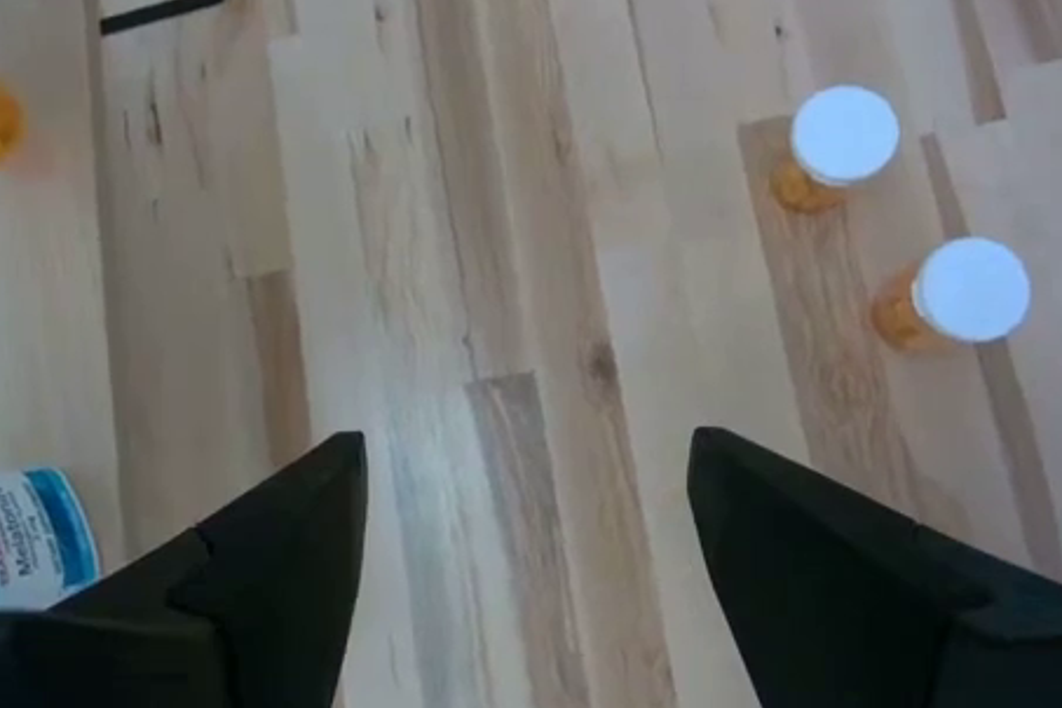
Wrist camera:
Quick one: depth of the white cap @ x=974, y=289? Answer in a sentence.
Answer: The distance from the camera to the white cap @ x=974, y=289 is 322 millimeters.
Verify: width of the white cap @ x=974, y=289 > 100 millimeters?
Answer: No
